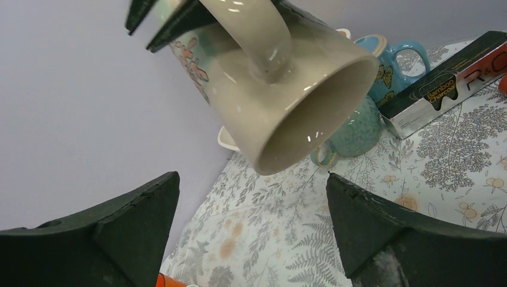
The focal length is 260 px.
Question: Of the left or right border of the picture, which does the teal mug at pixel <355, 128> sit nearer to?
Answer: Right.

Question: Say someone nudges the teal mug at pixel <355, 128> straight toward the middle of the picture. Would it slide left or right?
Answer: Left.

